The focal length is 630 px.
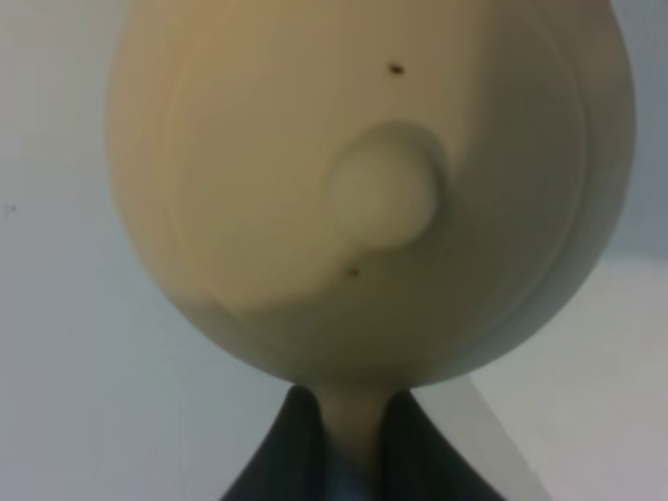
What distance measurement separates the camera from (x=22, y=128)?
156 millimetres

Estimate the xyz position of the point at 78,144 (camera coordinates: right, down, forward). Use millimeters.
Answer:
(-62, -25, 156)

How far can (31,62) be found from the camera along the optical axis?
151 mm

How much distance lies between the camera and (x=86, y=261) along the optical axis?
6.58 inches

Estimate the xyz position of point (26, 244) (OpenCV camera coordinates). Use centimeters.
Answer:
(-7.9, -0.1, 16.5)

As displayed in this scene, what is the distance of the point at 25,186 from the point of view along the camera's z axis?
160mm

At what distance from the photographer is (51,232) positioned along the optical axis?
0.16m

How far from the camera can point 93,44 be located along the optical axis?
14.8 centimetres

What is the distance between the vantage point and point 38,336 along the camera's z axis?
173 mm

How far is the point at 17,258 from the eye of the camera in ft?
0.55

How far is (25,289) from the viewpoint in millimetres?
169
